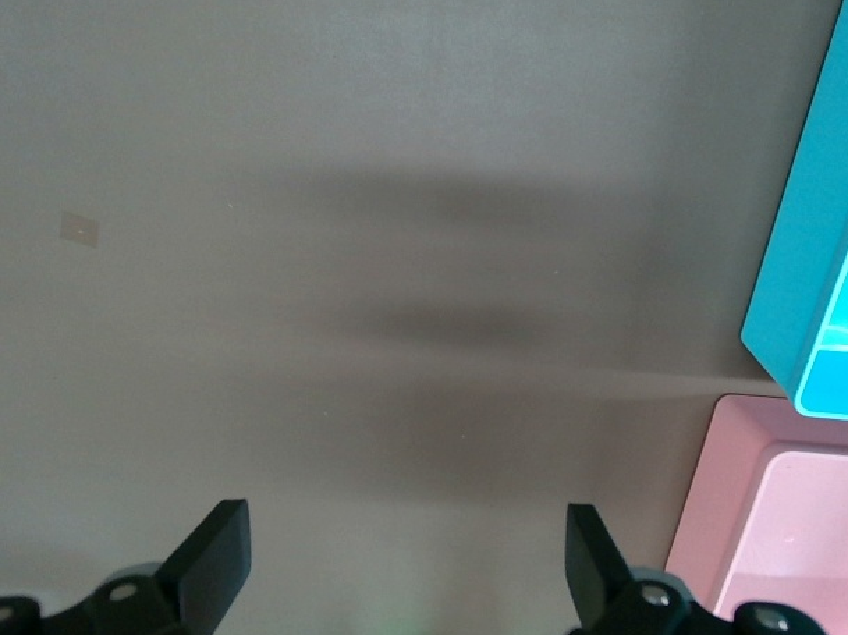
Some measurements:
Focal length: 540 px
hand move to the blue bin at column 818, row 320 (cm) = right 25.4, up 3.7, forward 18.9
